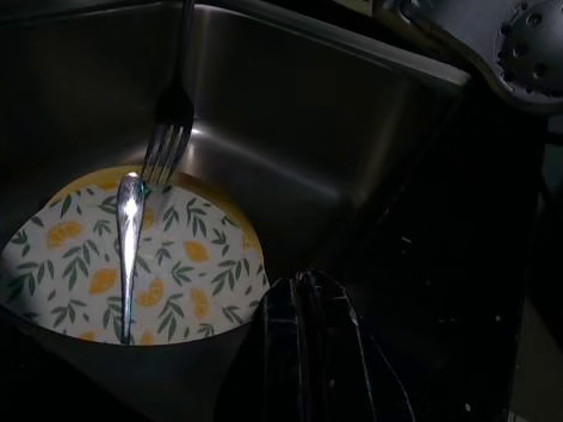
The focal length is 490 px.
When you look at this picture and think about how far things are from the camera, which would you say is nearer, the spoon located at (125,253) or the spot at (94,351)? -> the spot at (94,351)
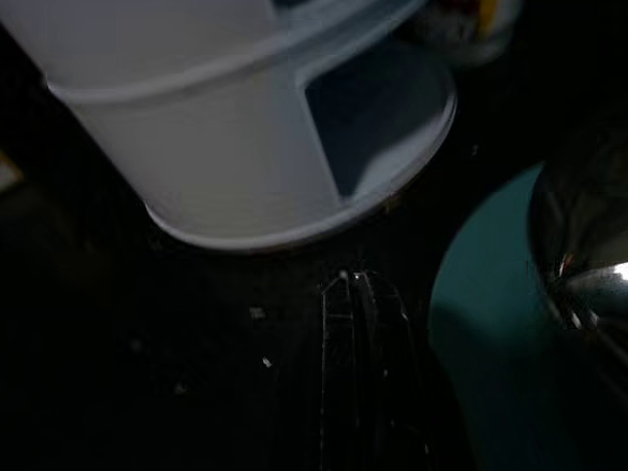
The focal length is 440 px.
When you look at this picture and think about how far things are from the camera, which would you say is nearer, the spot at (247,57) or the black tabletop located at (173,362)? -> the spot at (247,57)
